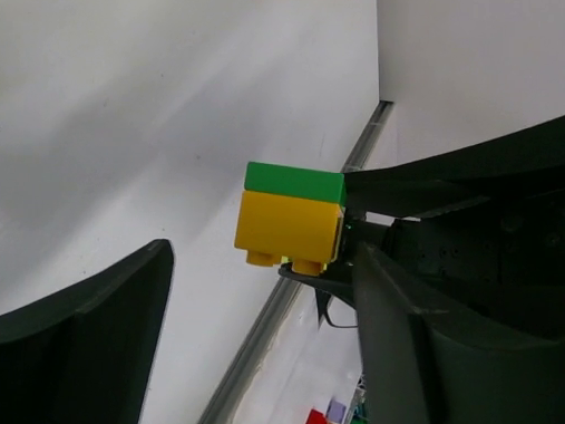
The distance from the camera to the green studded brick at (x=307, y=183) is 14 cm.
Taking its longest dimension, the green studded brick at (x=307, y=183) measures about 3 cm.
